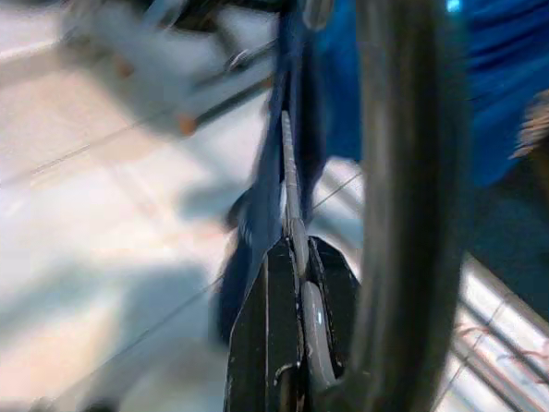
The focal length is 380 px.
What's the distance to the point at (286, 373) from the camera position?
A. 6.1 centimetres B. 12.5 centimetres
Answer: A. 6.1 centimetres
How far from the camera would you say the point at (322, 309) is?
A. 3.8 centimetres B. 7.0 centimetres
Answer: B. 7.0 centimetres
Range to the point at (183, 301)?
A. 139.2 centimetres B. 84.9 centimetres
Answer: B. 84.9 centimetres
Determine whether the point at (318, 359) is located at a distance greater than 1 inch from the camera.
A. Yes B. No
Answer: A. Yes
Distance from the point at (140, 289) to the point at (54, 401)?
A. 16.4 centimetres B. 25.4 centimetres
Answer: B. 25.4 centimetres
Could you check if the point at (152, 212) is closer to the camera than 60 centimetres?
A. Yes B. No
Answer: B. No
